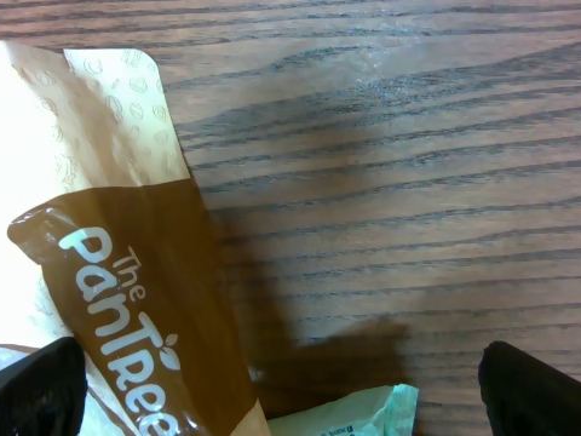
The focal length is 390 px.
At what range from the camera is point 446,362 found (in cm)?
14.3

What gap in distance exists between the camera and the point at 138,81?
0.423 feet

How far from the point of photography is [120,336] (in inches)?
3.58

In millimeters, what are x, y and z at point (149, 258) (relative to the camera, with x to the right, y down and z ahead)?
(-35, 10, 98)

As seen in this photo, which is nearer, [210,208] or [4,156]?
[4,156]

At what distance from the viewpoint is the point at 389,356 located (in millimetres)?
144

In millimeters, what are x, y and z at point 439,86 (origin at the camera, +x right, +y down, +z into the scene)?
(48, -42, 125)

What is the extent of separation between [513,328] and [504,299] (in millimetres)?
12

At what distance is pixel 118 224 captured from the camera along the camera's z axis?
9.4cm

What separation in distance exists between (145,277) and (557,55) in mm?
137

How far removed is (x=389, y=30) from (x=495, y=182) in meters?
0.060

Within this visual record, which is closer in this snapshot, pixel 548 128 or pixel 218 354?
pixel 218 354

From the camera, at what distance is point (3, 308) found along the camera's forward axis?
9.7 cm

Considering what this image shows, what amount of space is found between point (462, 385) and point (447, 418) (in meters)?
0.015

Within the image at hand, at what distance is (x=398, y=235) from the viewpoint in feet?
0.444

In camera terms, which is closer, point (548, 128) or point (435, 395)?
point (548, 128)

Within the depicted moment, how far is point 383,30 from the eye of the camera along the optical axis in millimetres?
123

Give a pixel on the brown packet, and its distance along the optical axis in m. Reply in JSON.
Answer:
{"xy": [116, 279], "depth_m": 0.091}
